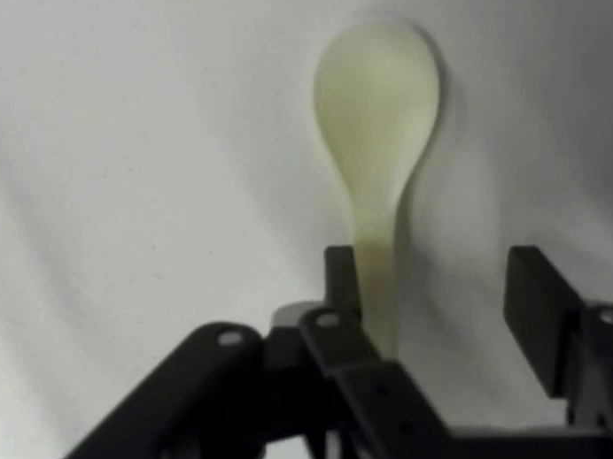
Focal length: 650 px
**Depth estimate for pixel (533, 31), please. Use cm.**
That's 18.9 cm.

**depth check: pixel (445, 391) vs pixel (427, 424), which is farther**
Pixel (445, 391), I'd say.

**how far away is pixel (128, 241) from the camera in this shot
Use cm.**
About 18.5 cm from the camera.

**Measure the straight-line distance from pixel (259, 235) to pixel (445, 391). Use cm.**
6.8 cm or so.

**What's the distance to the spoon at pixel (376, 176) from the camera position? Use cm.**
Close to 18.4 cm.

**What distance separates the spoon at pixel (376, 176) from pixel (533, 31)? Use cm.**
Looks like 6.4 cm.

